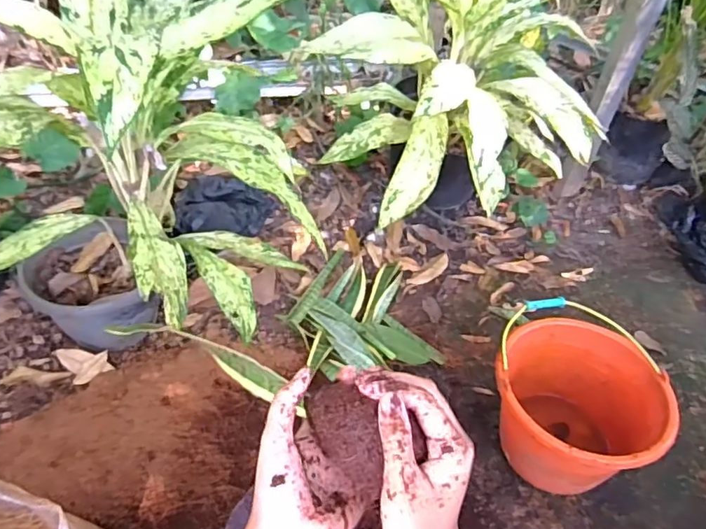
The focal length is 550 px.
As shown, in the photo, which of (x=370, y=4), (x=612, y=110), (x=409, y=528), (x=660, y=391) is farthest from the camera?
(x=370, y=4)

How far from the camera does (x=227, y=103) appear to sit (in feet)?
4.645

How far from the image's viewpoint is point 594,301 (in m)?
1.210

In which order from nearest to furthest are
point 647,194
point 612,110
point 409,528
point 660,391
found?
point 409,528
point 660,391
point 612,110
point 647,194

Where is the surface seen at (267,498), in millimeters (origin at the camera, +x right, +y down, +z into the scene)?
(-53, 147, 337)

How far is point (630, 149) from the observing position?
1.457 m

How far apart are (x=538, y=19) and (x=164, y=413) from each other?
0.983 metres

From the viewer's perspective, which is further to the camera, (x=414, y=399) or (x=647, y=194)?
(x=647, y=194)

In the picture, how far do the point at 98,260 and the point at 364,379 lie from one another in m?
0.866

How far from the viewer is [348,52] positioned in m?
0.971

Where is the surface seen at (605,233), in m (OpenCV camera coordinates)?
(0.659, -0.079, 1.400)

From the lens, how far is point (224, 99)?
141.0 cm

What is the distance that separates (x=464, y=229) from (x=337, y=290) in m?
0.372

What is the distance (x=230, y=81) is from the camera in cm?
142.2

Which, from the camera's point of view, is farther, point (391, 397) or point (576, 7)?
point (576, 7)

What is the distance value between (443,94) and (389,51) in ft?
0.395

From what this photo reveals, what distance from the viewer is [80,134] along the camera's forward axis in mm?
818

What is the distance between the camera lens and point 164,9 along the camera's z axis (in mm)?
878

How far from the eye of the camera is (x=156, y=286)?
2.483 feet

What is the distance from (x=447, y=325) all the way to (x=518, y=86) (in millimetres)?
500

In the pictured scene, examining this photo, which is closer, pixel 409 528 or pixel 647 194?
pixel 409 528

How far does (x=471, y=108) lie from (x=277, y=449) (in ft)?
2.564

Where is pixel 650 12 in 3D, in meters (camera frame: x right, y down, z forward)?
(0.609, -0.513, 1.115)
